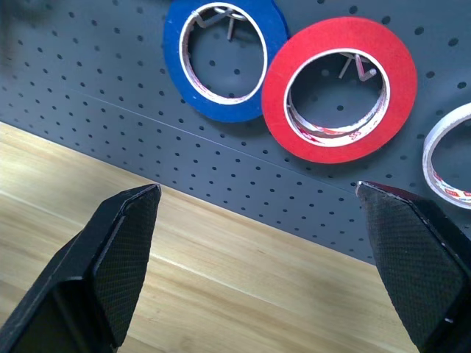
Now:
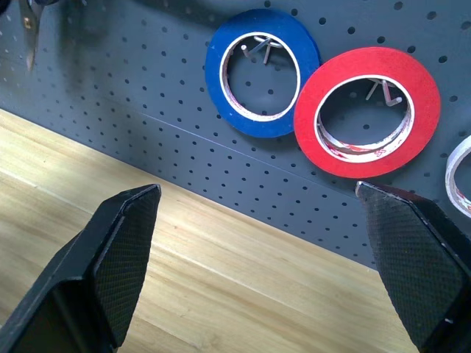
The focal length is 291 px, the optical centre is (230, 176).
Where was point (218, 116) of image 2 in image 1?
[183, 101]
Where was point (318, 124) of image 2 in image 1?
[288, 106]
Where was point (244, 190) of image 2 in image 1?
[216, 180]
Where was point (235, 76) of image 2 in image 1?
[197, 54]
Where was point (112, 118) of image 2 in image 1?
[68, 106]
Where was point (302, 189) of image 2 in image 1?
[275, 177]
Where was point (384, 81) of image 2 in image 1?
[357, 55]
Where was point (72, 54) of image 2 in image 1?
[13, 33]
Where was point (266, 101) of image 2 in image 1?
[232, 82]
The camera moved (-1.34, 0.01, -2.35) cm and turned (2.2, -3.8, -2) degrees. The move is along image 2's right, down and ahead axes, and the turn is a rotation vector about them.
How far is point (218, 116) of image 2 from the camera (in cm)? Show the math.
Same point in image 1: (183, 101)
Lens distortion: small
With the camera's turn undone = (183, 101) rotated by (-2.2, 3.8, 2) degrees = (205, 112)
Parallax in x = 205 − 218 = -13 px
Pixels from centre = 205 − 230 = -25 px
Depth = (focal length × move right − pixels from centre × move ahead) ÷ parallax = (291 × (-1.34) − (-25) × (-2.35)) ÷ (-13) = (-389.94 − 58.75) ÷ (-13) = -448.69 ÷ (-13) = 34.5 cm
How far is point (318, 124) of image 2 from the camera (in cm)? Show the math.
Same point in image 1: (288, 106)
Lens distortion: small
With the camera's turn undone = (288, 106) rotated by (-2.2, 3.8, 2) degrees = (310, 119)
Parallax in x = 310 − 318 = -8 px, too small to triangulate
Depth by eye ≈ 24.9 cm
